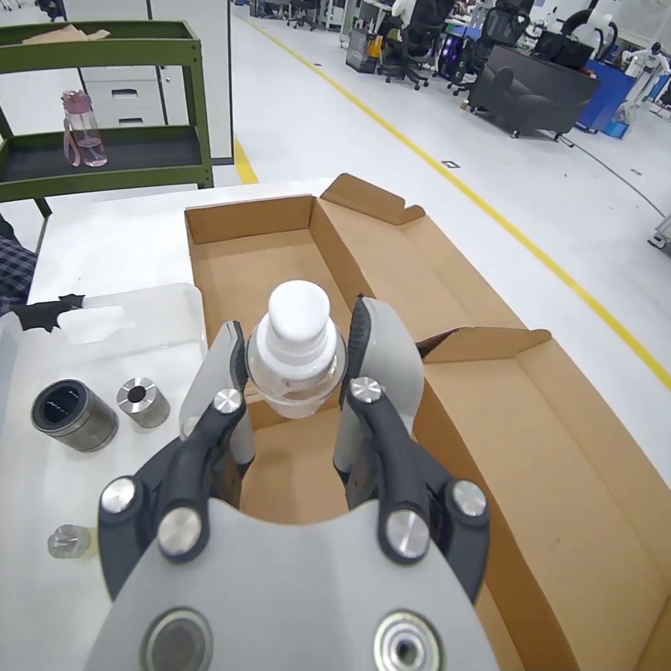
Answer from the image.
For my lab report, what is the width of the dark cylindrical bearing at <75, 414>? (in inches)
2.1 in.

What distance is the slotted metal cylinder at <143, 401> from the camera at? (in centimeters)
30.0 cm.

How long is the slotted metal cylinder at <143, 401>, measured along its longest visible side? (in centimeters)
5.9 cm.

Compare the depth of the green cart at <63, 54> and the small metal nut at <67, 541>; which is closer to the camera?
The small metal nut.

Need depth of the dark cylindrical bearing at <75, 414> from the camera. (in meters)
0.269 m.

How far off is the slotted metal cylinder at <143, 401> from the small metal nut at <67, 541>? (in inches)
4.9 in.

